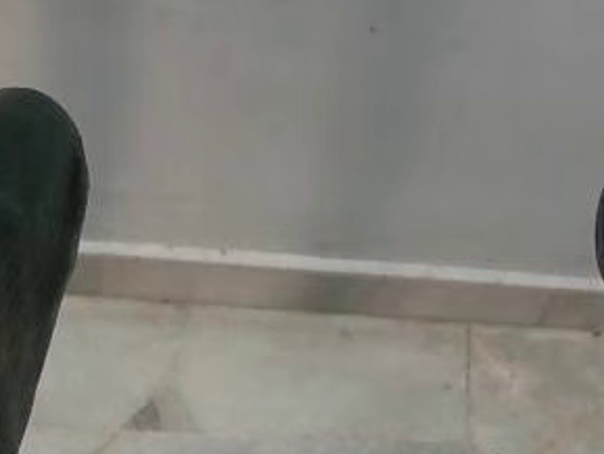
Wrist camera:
Which one is more distant from the lens: the spot at (199,427) or the spot at (40,132)?
The spot at (199,427)
Seen from the camera, which is farther off, the spot at (283,180) or the spot at (49,164)?
The spot at (283,180)
Estimate how far from the lens the spot at (184,270) is.
Approx. 103.2 centimeters
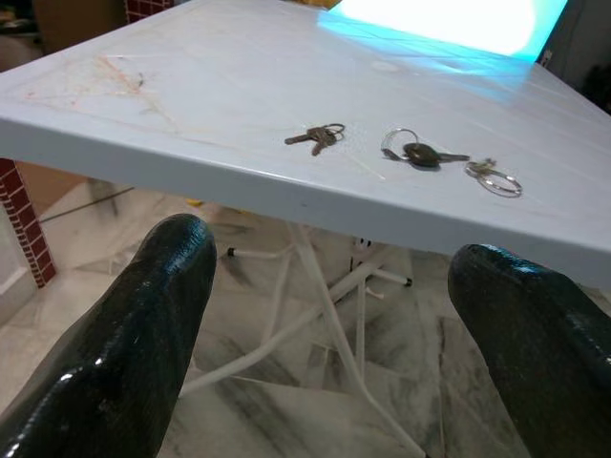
Which one is more distant from the lens: the spot at (444,425) or the spot at (391,155)?
The spot at (444,425)
Seen from the camera, which is farther off, the spot at (321,81) or the spot at (427,422)?
The spot at (427,422)
Estimate how far from the lens the spot at (161,287) is.
Approx. 7.0 centimeters
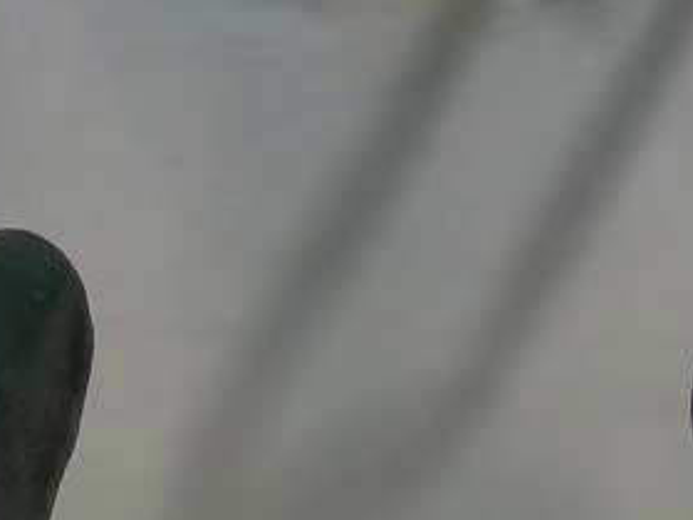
Which one is more distant from the lens: the spot at (261,466) or the spot at (404,65)?
The spot at (261,466)
Seen from the camera, which is farther off, the spot at (233,397) or the spot at (441,496)?
The spot at (441,496)
Estimate how far from the lens the spot at (597,142) is.
Approx. 35.6 centimeters
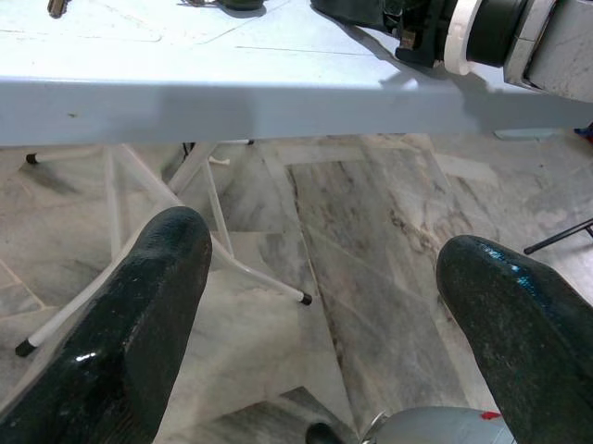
Which one is more distant from the lens: the spot at (404,322) or the spot at (470,225)?
The spot at (470,225)
Seen from the camera, which is farther off, the spot at (353,371) or the spot at (521,256)?
The spot at (353,371)
Estimate how far from the lens the spot at (36,80) is.
Approx. 17.3 centimeters
